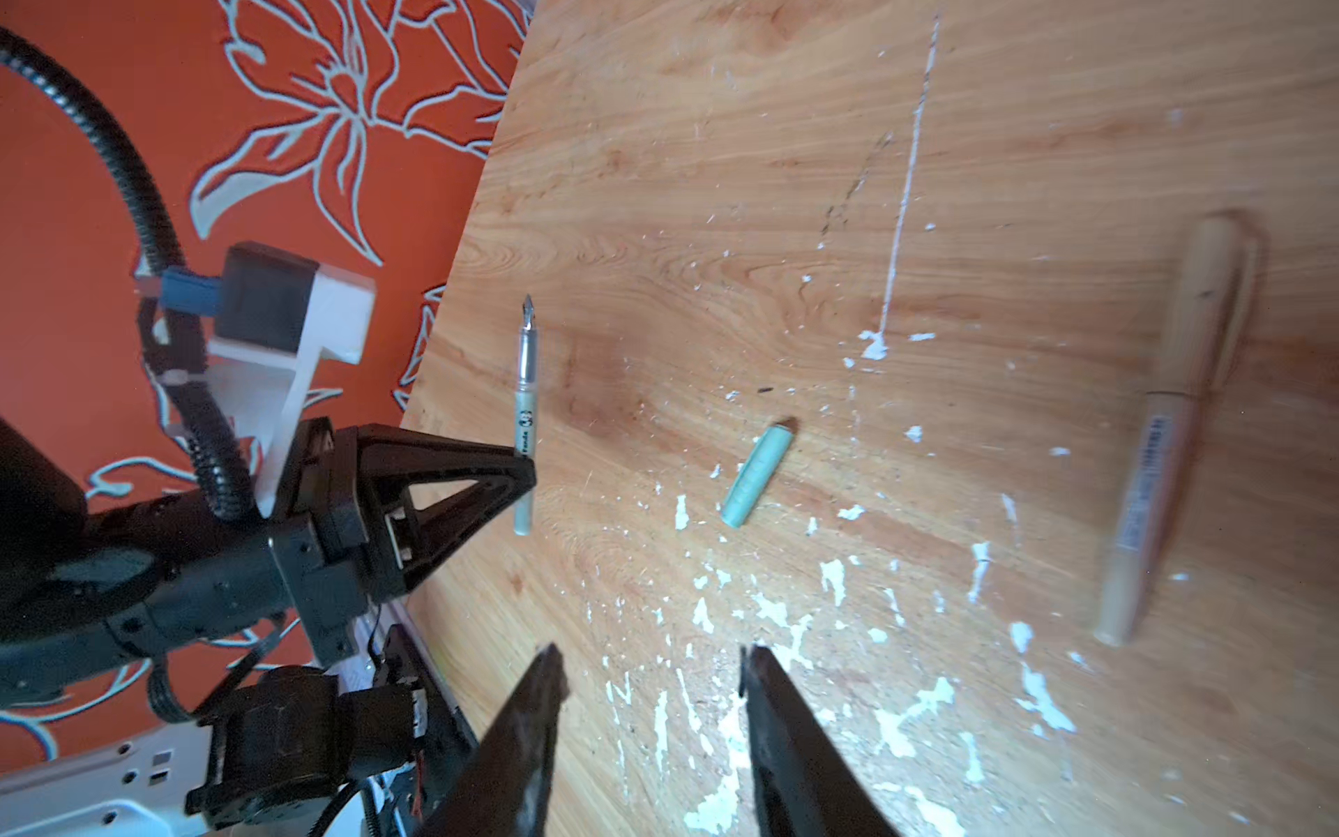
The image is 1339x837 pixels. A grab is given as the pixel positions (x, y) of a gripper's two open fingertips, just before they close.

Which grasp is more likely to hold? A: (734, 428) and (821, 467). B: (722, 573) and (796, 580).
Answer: A

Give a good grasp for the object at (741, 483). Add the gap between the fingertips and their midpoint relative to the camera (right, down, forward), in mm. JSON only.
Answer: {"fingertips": [[734, 455], [785, 496]], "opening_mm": 38, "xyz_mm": [57, 36, 258]}

